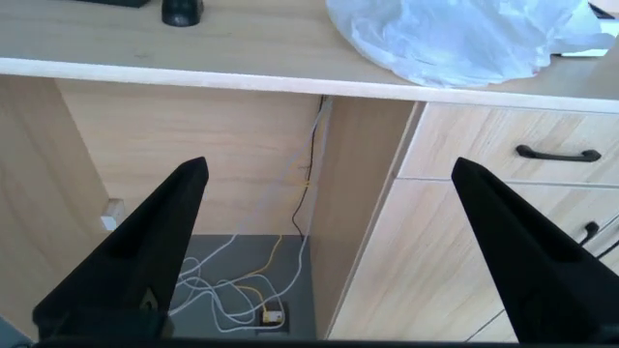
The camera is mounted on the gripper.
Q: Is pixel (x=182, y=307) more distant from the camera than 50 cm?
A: Yes
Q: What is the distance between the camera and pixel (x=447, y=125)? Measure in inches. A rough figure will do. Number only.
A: 18
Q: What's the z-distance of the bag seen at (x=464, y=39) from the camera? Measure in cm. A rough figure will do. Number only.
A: 38
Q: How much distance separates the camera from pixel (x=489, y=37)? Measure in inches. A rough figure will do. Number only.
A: 15
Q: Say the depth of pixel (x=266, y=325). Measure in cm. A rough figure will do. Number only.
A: 117
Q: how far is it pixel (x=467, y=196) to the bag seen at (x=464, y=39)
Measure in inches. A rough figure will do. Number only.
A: 13
